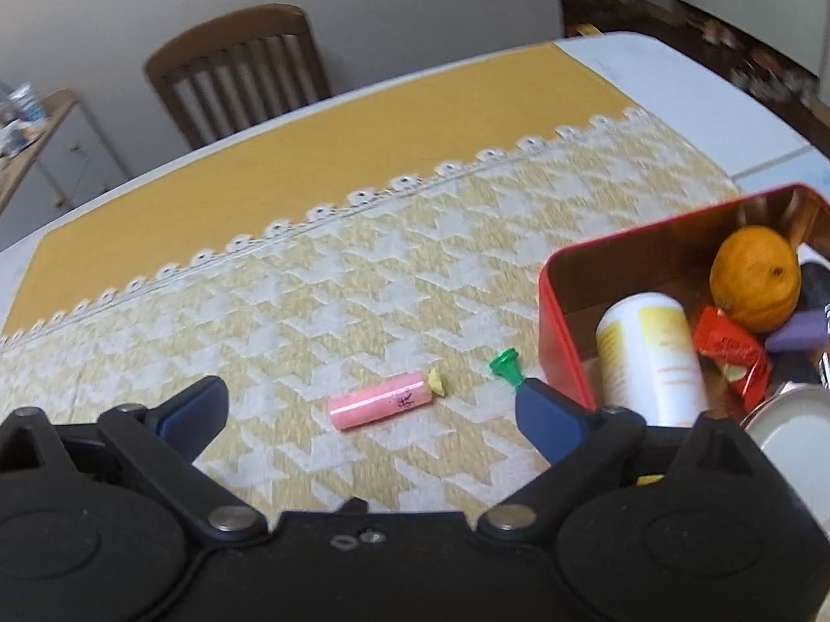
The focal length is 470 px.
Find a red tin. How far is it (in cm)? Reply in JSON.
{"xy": [559, 320], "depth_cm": 17.6}
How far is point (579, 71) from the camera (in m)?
0.406
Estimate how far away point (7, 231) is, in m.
0.635
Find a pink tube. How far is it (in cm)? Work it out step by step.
Position in the image: (380, 399)
Endpoints: (329, 419), (440, 379)
Size in the image = √((440 − 329)² + (419 − 379)²) = 118 px
Real size ≈ 6.0 cm
Depth = focal length × real size ÷ size in the image = 470 × 6.0 ÷ 118 = 23.9 cm
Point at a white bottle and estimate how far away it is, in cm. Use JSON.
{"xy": [649, 353], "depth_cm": 16.5}
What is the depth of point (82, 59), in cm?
92.0
